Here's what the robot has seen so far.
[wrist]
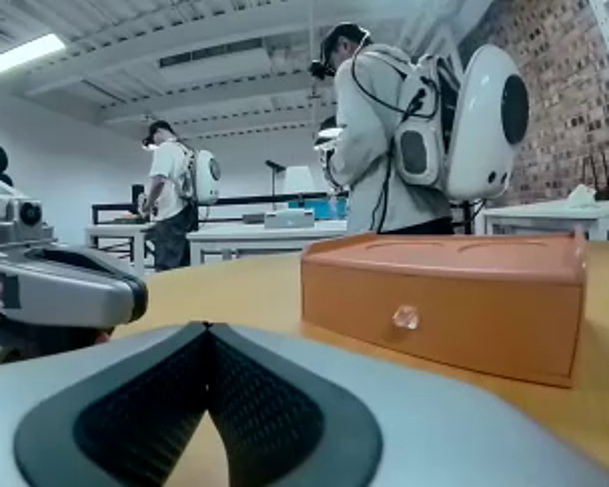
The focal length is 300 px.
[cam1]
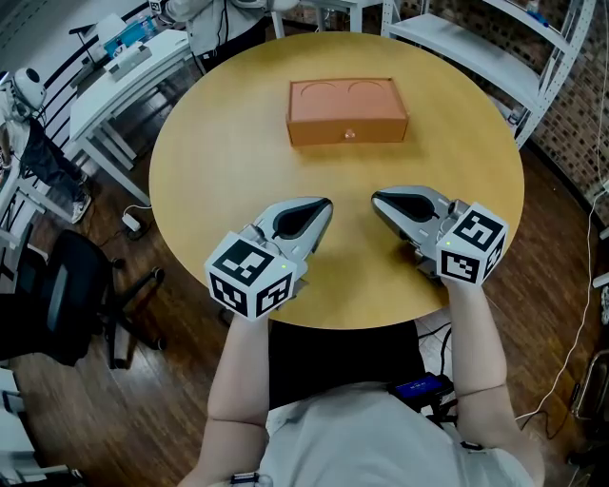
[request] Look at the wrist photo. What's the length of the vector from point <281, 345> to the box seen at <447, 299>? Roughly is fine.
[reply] ~0.17 meters
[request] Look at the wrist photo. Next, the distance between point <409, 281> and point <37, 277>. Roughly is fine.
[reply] ~0.25 meters
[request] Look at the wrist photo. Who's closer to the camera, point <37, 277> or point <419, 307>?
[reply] point <37, 277>
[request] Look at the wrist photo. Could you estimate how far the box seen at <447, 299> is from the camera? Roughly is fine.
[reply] ~0.23 meters
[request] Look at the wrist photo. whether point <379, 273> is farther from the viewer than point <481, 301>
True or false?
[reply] true
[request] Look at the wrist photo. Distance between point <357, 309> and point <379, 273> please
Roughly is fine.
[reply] ~0.04 meters
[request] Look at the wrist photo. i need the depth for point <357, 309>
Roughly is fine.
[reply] ~0.29 meters
